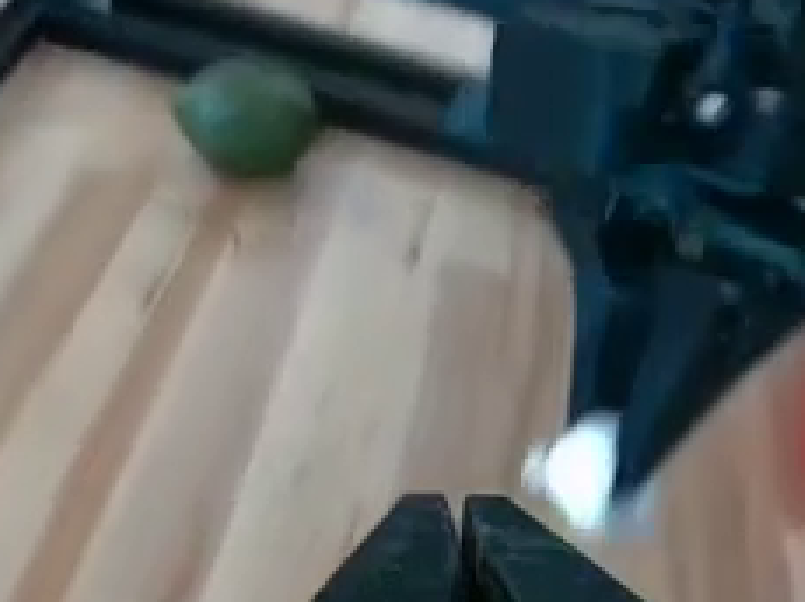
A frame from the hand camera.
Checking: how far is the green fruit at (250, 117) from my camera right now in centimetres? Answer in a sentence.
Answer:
I'd say 54.9 cm.
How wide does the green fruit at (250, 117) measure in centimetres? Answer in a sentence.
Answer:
That'd be about 6.2 cm.
